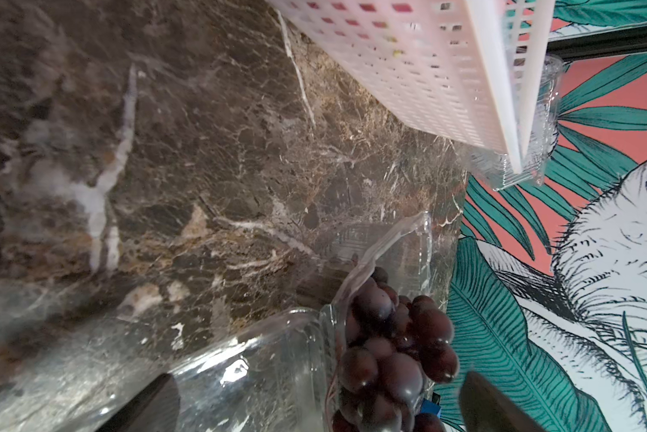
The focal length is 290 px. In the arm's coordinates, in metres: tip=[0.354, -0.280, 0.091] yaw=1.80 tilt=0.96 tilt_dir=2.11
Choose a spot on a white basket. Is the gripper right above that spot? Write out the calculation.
White basket: pixel (416, 33)
Where the gripper would land: (193, 317)
Gap right in the image ≈ 0.048 m
Gap up in the image ≈ 0.110 m
Image right, in the arm's axes = (cos(yaw), sin(yaw)) = (cos(1.80), sin(1.80)) = (-0.227, 0.974)
Image up, in the arm's axes = (-sin(yaw), cos(yaw)) = (-0.974, -0.227)
Move = gap right × image right + gap up × image up = 0.048 × (-0.227, 0.974) + 0.110 × (-0.974, -0.227) = (-0.118, 0.022) m
Target = tip + move = (0.354, -0.280) + (-0.118, 0.022) = (0.236, -0.258) m
Distance to move = √((-0.118)² + 0.022²) = 0.120 m
Lined up (within 0.02 m)? 0.120 ≥ 0.02, so no
